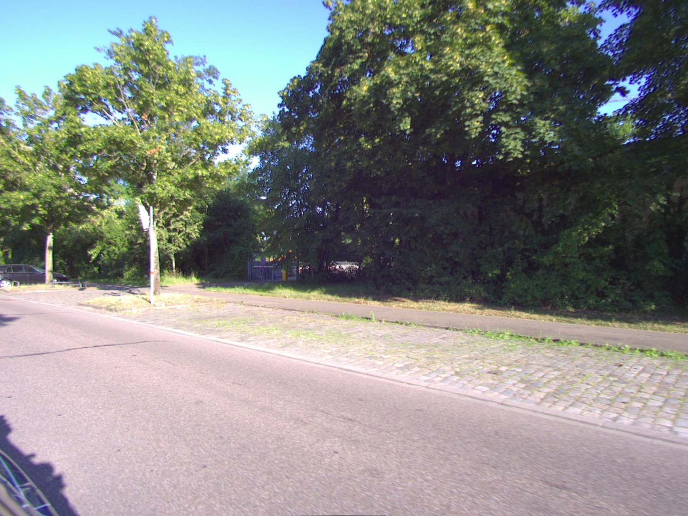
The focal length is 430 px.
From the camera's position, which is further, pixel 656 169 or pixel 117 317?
pixel 117 317

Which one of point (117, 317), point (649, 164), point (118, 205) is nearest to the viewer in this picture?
point (649, 164)

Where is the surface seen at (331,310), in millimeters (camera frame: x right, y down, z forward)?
(-406, 1656, 13995)

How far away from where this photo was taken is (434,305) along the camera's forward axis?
1438cm

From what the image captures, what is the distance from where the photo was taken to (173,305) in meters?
15.4

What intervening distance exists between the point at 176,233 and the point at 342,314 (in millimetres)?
21915

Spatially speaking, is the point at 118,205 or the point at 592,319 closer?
the point at 592,319

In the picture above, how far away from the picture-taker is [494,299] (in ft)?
44.9

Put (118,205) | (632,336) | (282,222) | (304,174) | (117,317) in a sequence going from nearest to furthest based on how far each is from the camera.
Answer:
(632,336) → (117,317) → (282,222) → (304,174) → (118,205)

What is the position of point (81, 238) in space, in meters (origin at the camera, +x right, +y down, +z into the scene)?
(-21.17, -1.55, 34.78)

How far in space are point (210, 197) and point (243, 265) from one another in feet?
18.1

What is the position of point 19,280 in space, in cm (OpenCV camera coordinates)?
(-1968, 130, 2620)

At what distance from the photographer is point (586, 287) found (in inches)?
491

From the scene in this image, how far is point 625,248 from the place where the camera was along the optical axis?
1310 cm

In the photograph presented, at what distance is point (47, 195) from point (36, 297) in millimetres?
5068

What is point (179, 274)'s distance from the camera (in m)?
30.5

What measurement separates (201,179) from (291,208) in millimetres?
5054

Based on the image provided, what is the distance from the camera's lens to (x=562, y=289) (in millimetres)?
12676

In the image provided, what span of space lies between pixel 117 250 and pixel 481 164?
97.4 ft

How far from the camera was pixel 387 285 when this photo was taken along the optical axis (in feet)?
57.7

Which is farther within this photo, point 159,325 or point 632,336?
point 159,325

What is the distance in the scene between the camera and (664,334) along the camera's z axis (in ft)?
30.2

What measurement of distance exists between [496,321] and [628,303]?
3.73m
